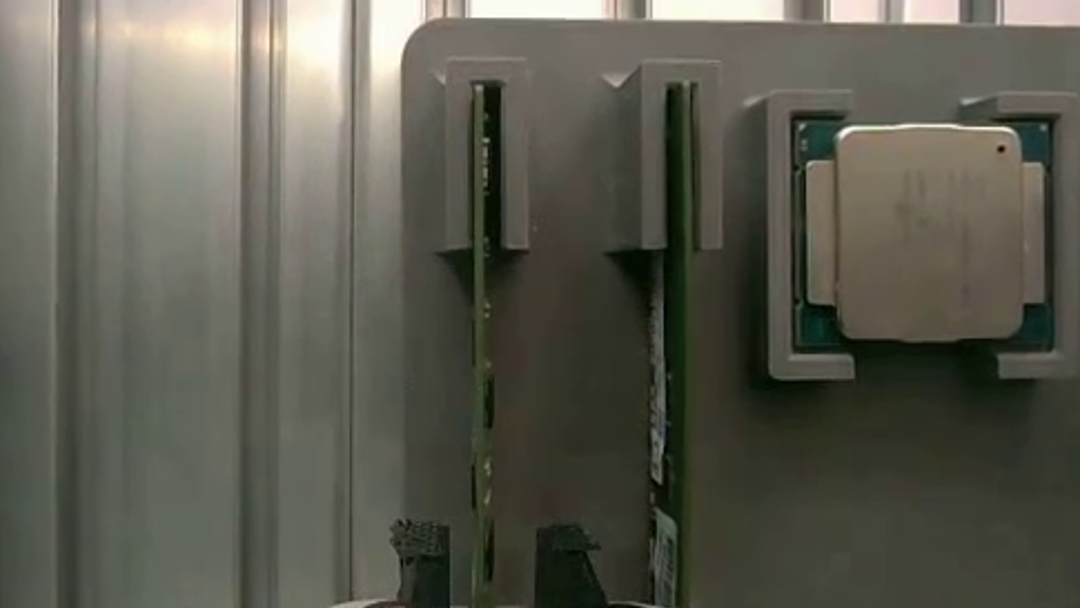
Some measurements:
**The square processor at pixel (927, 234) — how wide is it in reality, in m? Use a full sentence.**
The width across the square processor at pixel (927, 234) works out to 0.04 m.

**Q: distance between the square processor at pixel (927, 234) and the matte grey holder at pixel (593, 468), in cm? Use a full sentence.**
From the square processor at pixel (927, 234) to the matte grey holder at pixel (593, 468) it is 8 cm.

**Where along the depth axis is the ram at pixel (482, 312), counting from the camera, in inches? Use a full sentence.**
From where the picture was taken, the ram at pixel (482, 312) is about 6 in away.

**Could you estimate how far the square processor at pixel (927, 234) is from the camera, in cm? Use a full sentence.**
Relative to the camera, the square processor at pixel (927, 234) sits at a depth of 17 cm.

